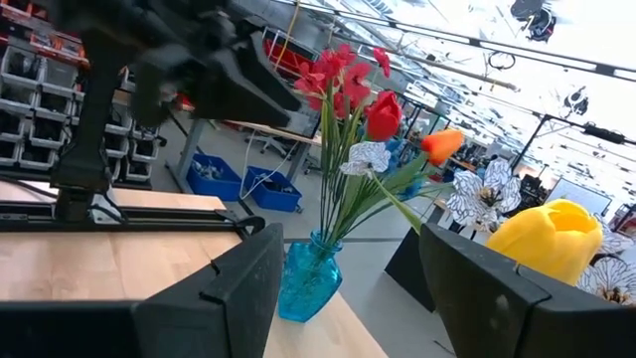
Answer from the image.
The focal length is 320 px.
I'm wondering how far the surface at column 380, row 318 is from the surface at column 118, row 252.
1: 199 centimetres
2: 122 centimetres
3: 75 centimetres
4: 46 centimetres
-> 1
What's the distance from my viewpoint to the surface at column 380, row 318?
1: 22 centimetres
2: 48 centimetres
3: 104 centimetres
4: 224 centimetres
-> 4
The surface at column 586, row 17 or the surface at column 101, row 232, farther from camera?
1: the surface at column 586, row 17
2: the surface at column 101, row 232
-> 1
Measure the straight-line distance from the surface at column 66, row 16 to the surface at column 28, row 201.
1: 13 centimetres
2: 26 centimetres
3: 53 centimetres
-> 3
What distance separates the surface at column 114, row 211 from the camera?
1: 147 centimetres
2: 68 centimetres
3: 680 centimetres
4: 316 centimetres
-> 2
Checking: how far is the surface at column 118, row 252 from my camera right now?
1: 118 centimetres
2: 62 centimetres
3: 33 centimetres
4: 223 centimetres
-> 2
